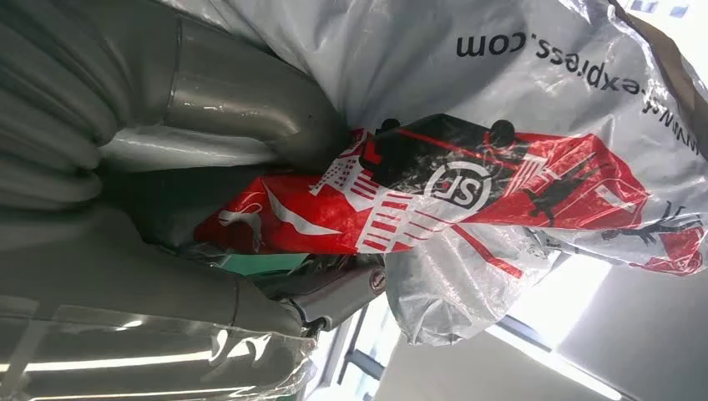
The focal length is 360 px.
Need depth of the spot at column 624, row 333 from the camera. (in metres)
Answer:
Approx. 2.13 m.
